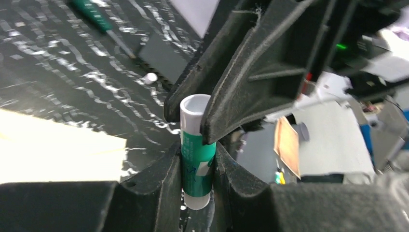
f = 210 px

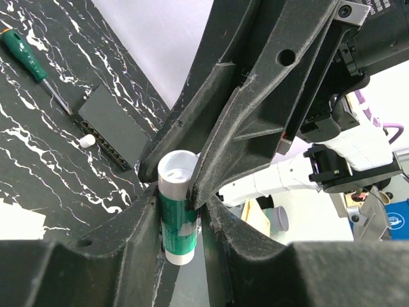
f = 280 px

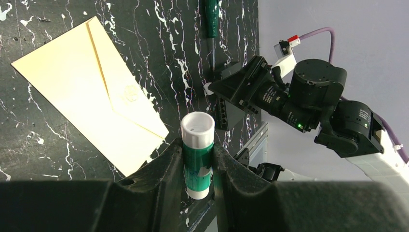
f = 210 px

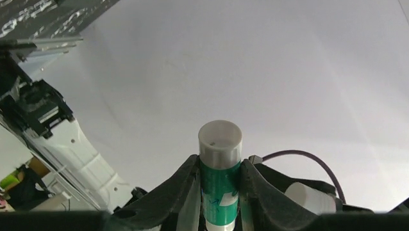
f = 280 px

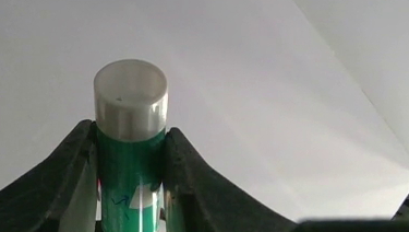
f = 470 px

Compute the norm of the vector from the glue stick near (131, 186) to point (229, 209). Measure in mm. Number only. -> 55
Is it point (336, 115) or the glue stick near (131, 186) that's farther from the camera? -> point (336, 115)
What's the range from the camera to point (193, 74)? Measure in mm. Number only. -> 832
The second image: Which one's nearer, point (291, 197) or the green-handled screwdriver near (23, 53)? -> green-handled screwdriver near (23, 53)
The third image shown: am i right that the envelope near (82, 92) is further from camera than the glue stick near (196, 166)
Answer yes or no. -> yes
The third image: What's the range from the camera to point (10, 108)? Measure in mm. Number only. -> 211
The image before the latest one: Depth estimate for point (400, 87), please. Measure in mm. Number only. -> 760
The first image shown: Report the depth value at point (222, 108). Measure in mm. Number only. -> 94
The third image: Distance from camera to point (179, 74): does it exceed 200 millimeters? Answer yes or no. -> yes
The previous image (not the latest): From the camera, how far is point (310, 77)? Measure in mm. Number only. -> 760
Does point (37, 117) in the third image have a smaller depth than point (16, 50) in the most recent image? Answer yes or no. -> yes
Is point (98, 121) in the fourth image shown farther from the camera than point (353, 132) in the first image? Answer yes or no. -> no
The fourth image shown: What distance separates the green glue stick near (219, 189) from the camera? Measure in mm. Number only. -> 128
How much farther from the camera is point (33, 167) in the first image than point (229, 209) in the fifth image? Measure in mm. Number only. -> 200
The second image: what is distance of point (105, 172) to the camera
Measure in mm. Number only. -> 530
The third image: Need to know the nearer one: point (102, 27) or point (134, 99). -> point (102, 27)
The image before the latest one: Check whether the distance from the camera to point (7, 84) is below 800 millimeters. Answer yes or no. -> yes
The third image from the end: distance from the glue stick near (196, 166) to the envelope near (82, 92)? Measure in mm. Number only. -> 210
